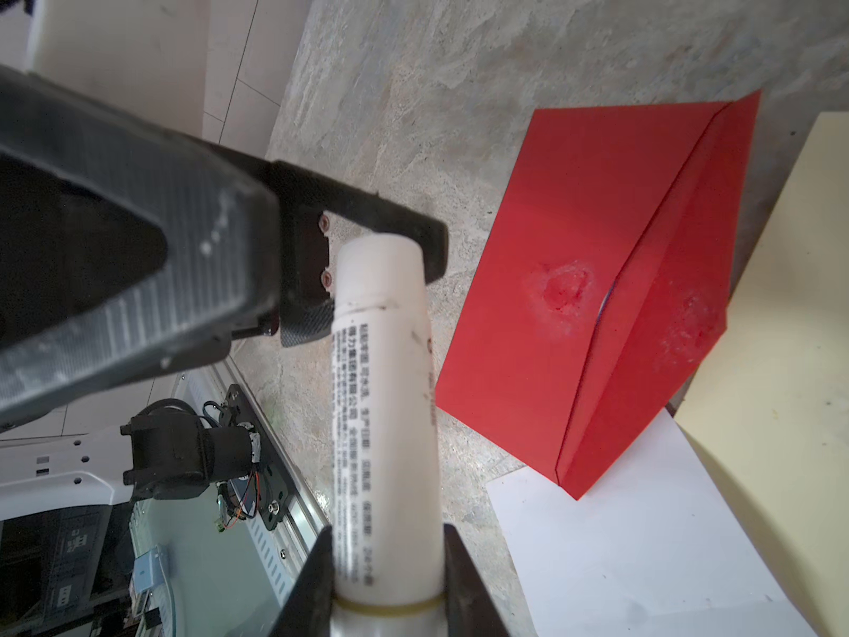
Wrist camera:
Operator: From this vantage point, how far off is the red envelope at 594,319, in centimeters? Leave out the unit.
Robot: 22
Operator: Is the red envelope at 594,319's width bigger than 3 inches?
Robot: Yes
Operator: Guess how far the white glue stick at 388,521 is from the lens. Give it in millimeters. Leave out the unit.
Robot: 71
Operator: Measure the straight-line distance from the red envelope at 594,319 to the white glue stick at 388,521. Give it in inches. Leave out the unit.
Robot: 8
